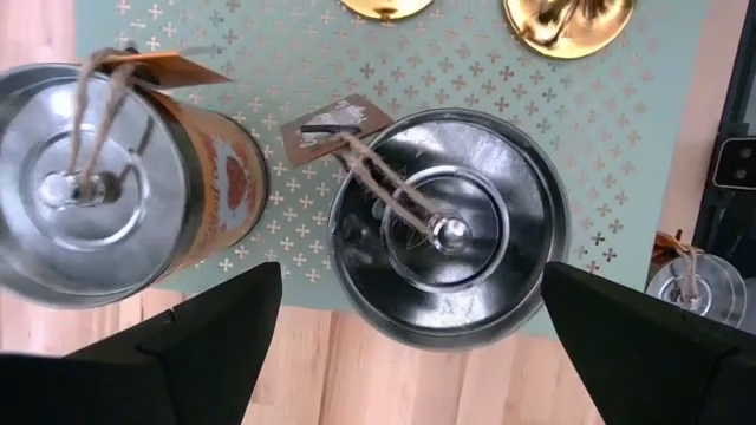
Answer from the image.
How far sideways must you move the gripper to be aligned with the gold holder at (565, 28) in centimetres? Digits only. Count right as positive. 8.0
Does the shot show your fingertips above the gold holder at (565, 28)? no
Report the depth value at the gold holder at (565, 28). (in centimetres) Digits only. 18.7
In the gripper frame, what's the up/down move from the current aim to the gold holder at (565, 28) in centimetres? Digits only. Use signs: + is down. -7.8
